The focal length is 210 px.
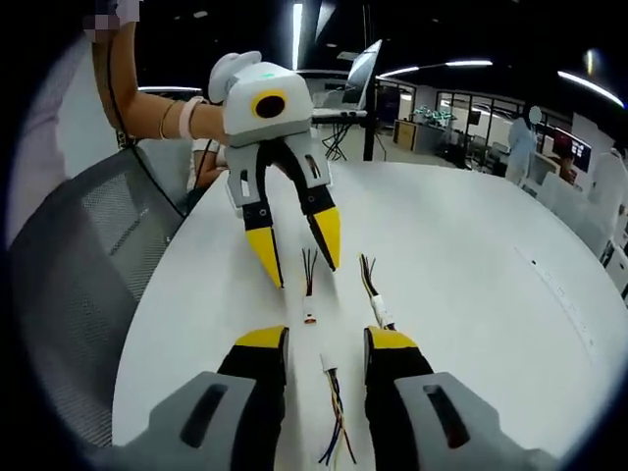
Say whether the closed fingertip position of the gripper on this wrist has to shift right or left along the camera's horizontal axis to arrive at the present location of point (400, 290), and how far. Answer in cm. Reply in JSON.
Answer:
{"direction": "right", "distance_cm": 7.2}

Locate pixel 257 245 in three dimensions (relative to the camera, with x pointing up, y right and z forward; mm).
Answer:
(-8, -49, 156)

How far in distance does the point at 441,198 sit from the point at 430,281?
0.266 m

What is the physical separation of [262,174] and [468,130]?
5657 millimetres

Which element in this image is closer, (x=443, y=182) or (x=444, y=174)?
(x=443, y=182)

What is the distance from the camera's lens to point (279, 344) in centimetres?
8.9

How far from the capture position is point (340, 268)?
22.5cm

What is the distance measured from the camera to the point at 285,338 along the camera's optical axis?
0.321 ft

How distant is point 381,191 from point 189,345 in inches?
15.84

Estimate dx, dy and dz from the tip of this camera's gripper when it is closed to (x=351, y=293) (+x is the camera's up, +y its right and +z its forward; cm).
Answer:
(-0.2, 2.0, 6.8)

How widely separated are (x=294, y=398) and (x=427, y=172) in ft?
2.095

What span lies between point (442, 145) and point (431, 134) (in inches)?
18.04

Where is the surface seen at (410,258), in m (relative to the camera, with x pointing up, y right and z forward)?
(-0.028, 0.112, 0.237)

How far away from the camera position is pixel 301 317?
0.570 feet

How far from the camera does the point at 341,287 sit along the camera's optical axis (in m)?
0.202

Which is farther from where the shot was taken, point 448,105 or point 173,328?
point 448,105

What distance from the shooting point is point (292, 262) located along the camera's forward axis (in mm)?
232

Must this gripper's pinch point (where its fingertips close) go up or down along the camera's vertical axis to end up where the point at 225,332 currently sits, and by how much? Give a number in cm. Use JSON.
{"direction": "down", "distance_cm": 3.0}

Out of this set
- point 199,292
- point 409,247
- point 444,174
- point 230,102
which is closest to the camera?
point 230,102

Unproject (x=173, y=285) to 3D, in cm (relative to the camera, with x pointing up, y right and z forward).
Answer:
(-5.8, -17.2, 19.2)

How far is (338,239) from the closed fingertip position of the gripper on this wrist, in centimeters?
6.5

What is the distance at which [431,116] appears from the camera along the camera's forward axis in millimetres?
3988

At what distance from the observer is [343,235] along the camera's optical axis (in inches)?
10.85

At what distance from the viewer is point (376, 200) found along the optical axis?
1.199ft

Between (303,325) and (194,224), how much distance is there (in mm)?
255

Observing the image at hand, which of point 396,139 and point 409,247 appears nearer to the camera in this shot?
point 409,247

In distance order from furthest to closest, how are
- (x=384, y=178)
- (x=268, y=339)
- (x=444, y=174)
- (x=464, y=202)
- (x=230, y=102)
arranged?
1. (x=444, y=174)
2. (x=384, y=178)
3. (x=464, y=202)
4. (x=230, y=102)
5. (x=268, y=339)
